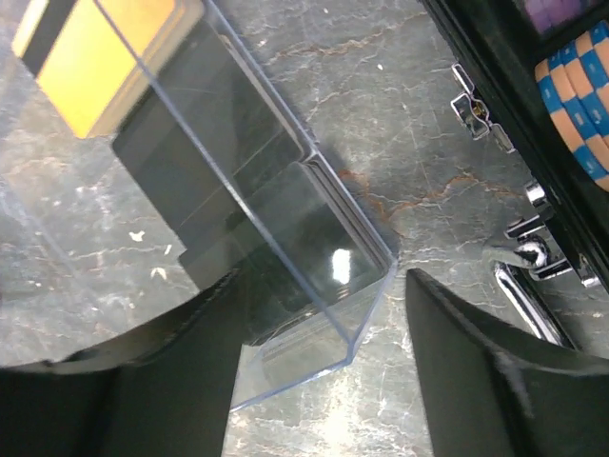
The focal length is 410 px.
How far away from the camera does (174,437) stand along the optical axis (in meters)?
0.078

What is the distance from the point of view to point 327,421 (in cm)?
22.4

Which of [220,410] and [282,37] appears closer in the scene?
[220,410]

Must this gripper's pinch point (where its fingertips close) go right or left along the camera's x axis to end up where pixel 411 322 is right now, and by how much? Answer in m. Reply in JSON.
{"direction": "right", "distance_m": 0.027}

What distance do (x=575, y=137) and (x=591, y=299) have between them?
8.4 centimetres

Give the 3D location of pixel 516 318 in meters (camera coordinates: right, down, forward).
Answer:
(0.084, 0.036, 0.157)

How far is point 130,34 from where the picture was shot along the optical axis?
0.567 feet

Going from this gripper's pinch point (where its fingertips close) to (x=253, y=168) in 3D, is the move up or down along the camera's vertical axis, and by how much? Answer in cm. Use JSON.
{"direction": "up", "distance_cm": 4.4}

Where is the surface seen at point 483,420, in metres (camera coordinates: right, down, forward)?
(0.032, 0.034, 0.071)

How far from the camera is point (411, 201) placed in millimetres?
162

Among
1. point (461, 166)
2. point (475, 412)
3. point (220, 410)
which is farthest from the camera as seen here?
point (461, 166)

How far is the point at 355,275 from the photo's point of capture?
17.5 cm

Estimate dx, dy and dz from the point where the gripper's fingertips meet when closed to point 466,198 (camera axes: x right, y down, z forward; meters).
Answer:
(0.053, -0.029, 0.003)

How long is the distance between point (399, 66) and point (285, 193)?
0.068m

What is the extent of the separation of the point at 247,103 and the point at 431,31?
0.079 meters

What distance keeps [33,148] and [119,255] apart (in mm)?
82

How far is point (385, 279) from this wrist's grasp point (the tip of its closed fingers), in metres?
0.039

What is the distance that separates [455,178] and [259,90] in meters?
0.089

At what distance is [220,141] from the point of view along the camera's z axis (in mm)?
184

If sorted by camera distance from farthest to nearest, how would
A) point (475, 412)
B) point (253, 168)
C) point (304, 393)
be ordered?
point (304, 393), point (253, 168), point (475, 412)

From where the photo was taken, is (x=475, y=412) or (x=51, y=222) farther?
(x=51, y=222)

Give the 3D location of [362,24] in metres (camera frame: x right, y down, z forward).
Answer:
(0.021, -0.075, 0.149)

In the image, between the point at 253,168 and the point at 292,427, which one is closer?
the point at 253,168

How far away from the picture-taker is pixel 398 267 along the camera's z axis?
0.175 meters

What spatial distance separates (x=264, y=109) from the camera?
17.5cm

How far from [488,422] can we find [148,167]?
0.191m

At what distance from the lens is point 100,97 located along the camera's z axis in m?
0.190
